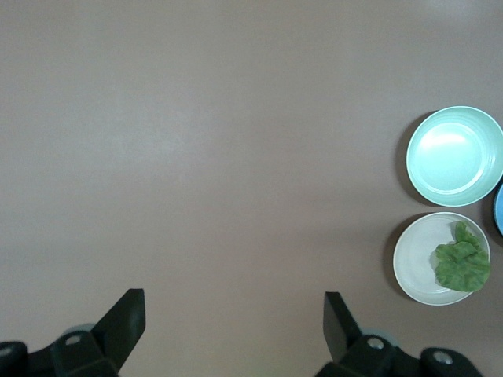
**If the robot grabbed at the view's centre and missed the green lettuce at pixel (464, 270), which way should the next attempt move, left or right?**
right

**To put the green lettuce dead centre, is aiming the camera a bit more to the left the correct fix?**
no

